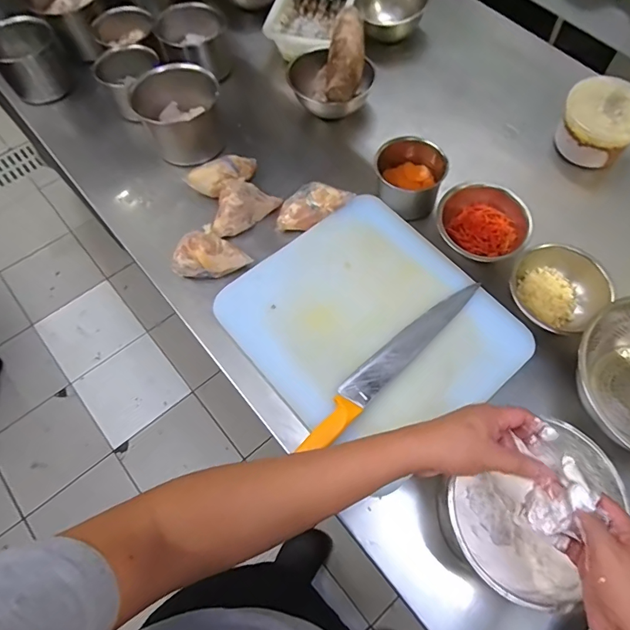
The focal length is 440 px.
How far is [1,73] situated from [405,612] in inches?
64.79

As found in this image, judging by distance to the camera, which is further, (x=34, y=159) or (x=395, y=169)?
(x=34, y=159)

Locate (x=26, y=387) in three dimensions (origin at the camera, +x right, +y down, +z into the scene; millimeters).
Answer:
(-1054, 271, 1712)

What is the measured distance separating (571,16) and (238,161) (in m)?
0.583

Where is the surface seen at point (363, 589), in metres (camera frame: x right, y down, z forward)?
(0.147, 0.808, 1.262)

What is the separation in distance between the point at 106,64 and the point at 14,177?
1.777 metres

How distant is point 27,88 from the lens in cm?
98.4

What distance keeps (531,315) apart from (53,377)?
5.576ft

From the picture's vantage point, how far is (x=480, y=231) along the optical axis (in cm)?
71.9

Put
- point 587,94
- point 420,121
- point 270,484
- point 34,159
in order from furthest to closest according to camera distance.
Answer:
point 34,159 → point 420,121 → point 587,94 → point 270,484

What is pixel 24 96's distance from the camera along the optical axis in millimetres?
1006

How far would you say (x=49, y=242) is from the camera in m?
2.017

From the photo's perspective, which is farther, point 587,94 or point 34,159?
point 34,159

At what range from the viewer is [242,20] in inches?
43.92

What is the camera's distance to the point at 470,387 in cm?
60.9

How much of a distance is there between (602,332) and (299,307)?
0.444 m

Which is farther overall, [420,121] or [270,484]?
[420,121]

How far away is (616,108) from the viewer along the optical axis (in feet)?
2.481

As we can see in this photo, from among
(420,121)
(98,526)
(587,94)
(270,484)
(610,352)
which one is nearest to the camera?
(98,526)

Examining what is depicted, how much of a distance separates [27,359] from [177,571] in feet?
5.645

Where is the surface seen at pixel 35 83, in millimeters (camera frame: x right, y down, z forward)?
(-573, -478, 976)

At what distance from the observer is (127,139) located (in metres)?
1.048

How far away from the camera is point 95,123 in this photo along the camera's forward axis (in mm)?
1053
